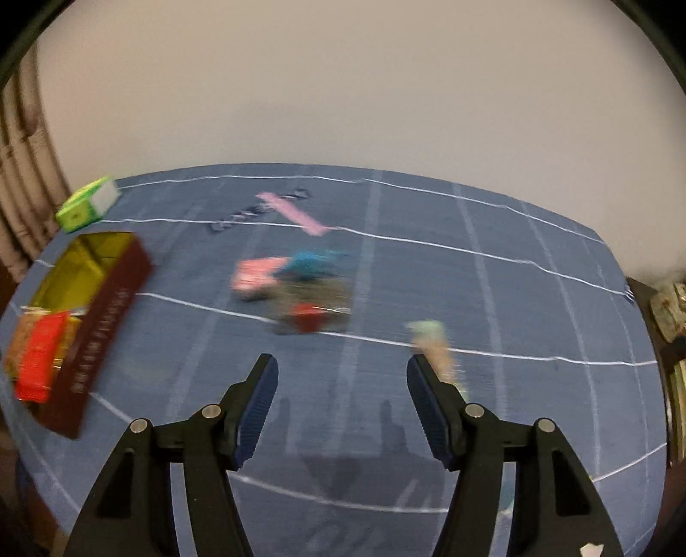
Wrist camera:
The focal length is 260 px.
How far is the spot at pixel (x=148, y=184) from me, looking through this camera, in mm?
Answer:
411 millimeters.
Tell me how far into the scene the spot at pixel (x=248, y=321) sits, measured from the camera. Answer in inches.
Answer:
8.4 inches.
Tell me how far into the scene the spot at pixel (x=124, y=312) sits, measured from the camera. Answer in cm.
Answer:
21.1 centimeters.
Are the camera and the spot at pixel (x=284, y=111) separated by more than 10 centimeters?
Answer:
Yes.
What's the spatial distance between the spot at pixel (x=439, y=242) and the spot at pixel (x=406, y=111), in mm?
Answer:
211 millimeters.
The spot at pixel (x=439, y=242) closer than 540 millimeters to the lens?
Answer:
Yes.
